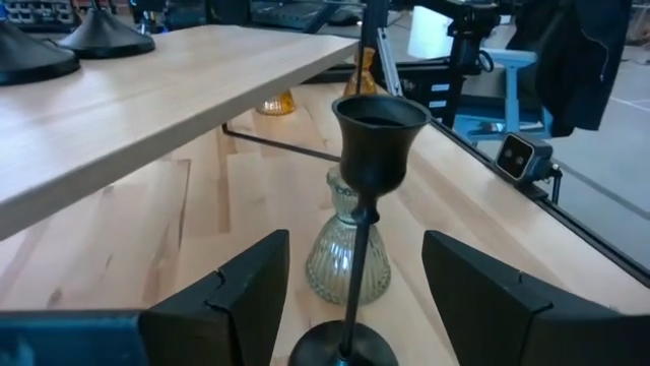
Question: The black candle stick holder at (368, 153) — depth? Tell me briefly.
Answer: The black candle stick holder at (368, 153) sits 10.5 centimetres from the camera.

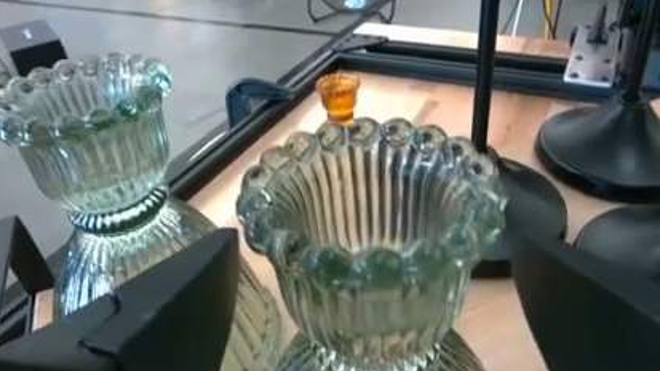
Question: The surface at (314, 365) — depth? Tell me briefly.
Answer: The surface at (314, 365) sits 10.6 centimetres from the camera.

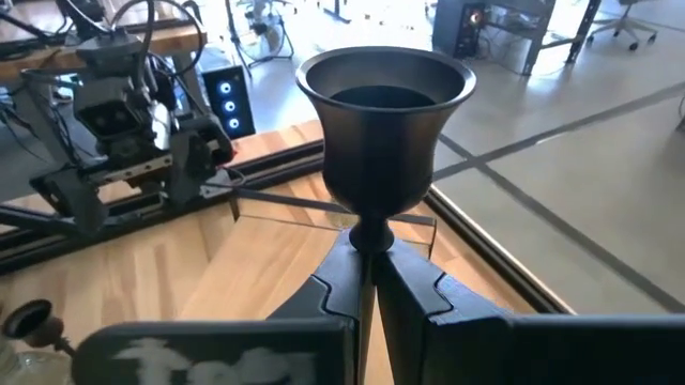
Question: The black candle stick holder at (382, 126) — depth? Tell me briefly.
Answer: The black candle stick holder at (382, 126) sits 7.3 centimetres from the camera.

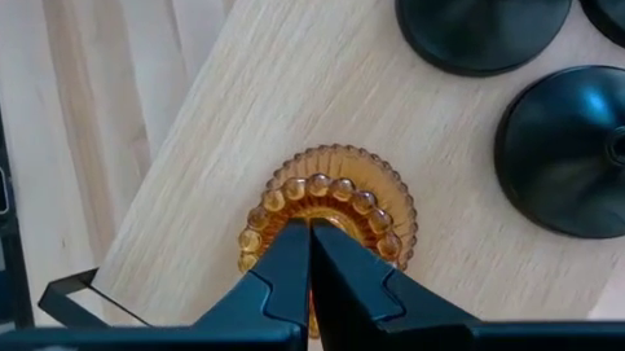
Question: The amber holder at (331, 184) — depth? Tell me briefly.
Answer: The amber holder at (331, 184) sits 13.8 centimetres from the camera.

